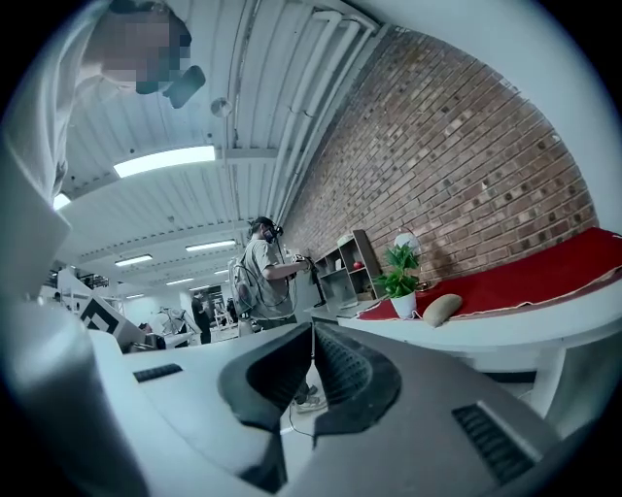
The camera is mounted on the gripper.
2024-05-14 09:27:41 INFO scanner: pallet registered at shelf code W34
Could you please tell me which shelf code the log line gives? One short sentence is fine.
The shelf code in the log line is W34.
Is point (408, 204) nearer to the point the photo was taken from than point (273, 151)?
Yes
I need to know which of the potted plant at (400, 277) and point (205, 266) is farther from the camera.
point (205, 266)
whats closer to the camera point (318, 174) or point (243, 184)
point (318, 174)
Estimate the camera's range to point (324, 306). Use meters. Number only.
1.64
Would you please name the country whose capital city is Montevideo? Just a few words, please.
It is Uruguay
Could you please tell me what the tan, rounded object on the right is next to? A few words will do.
Next to the potted plant
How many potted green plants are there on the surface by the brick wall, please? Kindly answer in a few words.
One potted plant
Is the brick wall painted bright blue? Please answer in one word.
No
